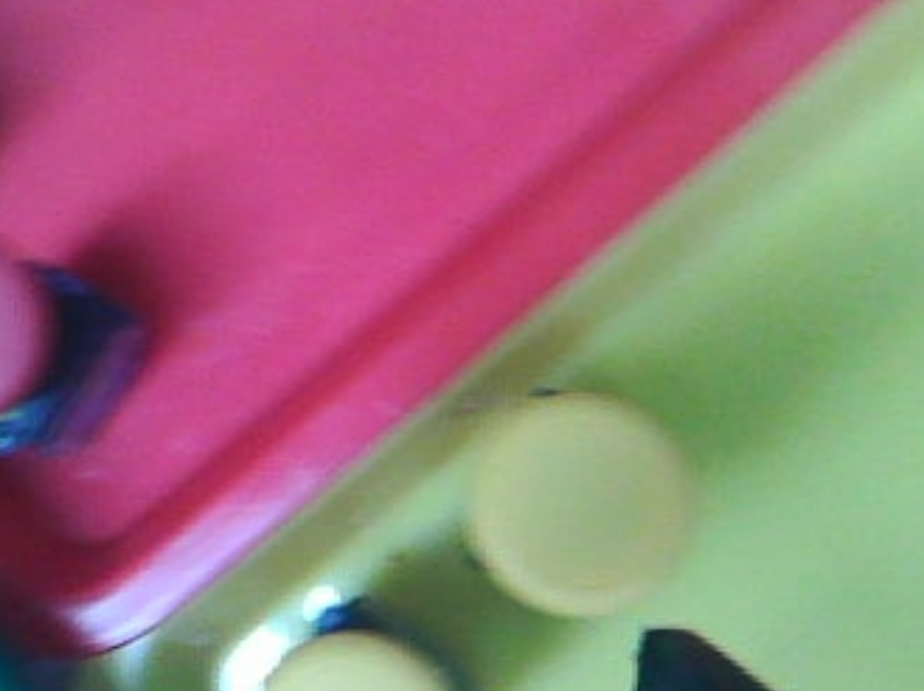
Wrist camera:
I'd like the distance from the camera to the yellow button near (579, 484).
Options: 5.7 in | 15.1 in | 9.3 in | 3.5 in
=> 9.3 in
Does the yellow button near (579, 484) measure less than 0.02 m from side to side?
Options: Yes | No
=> No
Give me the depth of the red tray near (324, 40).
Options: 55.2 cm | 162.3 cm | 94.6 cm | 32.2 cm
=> 32.2 cm
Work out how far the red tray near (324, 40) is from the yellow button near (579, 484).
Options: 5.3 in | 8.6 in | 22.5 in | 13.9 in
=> 5.3 in
